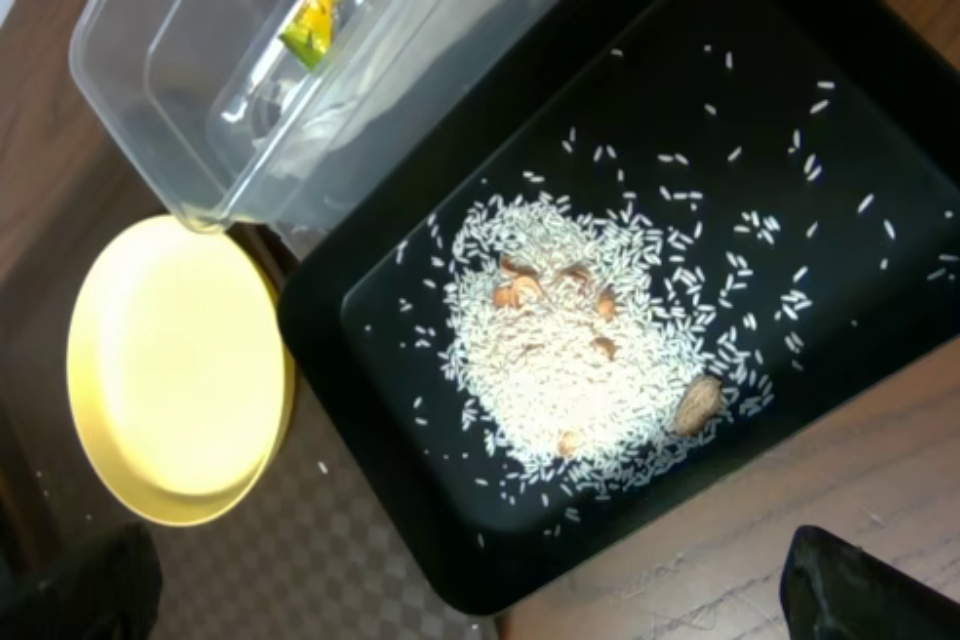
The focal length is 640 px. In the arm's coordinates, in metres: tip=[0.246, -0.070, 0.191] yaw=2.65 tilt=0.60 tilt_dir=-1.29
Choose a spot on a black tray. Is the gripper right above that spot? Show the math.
Black tray: pixel (912, 139)
Spot straight below the gripper: (662, 423)
Offset right in the image ≈ 0.089 m
Offset up in the image ≈ 0.113 m
Image right, in the arm's axes = (cos(yaw), sin(yaw)) = (cos(2.65), sin(2.65)) = (-0.882, 0.472)
Image up, in the arm's axes = (-sin(yaw), cos(yaw)) = (-0.472, -0.882)
Move = offset right × image right + offset up × image up = 0.089 × (-0.882, 0.472) + 0.113 × (-0.472, -0.882) = (-0.132, -0.058) m
Goal = tip + move = (0.246, -0.070) + (-0.132, -0.058) = (0.114, -0.128) m
Distance to move = √((-0.132)² + (-0.058)²) = 0.144 m
Lined up (within 0.02 m)? 0.144 ≥ 0.02, so no
